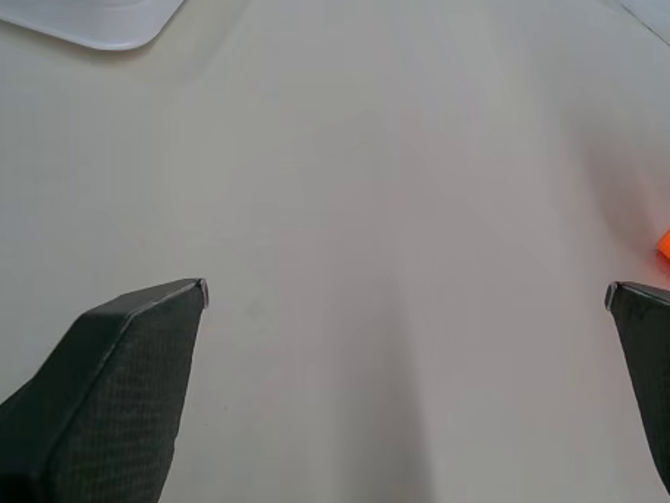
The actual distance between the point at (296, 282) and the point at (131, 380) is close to 10 cm.
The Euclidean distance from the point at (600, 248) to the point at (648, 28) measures 19 cm.
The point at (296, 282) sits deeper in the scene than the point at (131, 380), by 10 cm.
